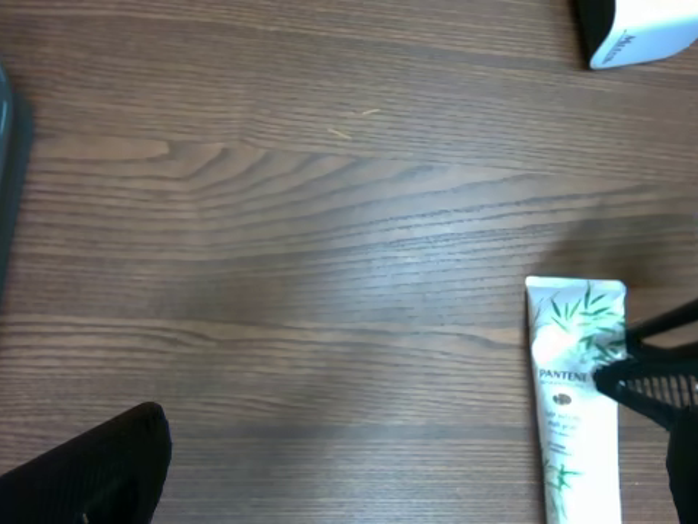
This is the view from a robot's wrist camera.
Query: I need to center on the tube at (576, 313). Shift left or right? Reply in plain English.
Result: To center on the tube at (576, 313), the arm must translate right.
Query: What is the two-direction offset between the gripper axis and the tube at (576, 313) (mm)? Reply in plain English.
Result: The in-plane displacement from the gripper axis to the tube at (576, 313) amounts to 119 mm right and 112 mm down.
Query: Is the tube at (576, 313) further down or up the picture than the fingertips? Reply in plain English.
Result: The tube at (576, 313) is further up in the picture.
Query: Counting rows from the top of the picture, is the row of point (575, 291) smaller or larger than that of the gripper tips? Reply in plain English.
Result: The row number is smaller for point (575, 291).
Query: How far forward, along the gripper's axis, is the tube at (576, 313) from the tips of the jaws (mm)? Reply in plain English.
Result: The along-axis distance from the fingertips to the tube at (576, 313) works out to 223 mm.
